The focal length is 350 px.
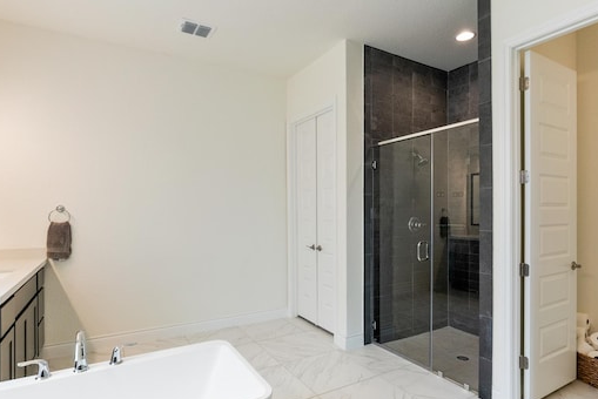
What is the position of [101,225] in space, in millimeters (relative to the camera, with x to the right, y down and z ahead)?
(-1856, 253, 3335)

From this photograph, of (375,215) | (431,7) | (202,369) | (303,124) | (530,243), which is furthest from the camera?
(303,124)

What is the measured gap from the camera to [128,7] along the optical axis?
281 centimetres

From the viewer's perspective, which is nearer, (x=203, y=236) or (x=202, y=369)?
(x=202, y=369)

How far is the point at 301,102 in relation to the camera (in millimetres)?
4037

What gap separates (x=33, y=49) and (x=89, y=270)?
6.54 feet

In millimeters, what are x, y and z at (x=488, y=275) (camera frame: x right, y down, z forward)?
(1279, 514, 2336)

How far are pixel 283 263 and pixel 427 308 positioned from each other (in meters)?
1.74

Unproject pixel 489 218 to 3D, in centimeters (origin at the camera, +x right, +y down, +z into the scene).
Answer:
(129, 13, 235)

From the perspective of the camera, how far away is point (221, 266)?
3862 mm

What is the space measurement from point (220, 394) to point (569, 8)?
2.82m

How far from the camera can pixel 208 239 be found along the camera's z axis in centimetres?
381

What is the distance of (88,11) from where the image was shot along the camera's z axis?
2869 millimetres

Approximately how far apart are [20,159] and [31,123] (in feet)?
1.05

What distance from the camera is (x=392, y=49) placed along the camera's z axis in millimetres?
3557

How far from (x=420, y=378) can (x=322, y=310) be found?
1.26 m

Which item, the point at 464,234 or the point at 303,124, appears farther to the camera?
the point at 303,124

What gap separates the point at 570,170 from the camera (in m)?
2.52

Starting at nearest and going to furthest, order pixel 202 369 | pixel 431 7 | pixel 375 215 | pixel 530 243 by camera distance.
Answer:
pixel 202 369, pixel 530 243, pixel 431 7, pixel 375 215

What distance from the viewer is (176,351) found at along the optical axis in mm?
1875

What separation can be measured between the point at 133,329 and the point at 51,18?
9.29 feet

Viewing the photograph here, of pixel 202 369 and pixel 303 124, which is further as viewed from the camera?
pixel 303 124

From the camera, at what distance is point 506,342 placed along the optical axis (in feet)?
7.24
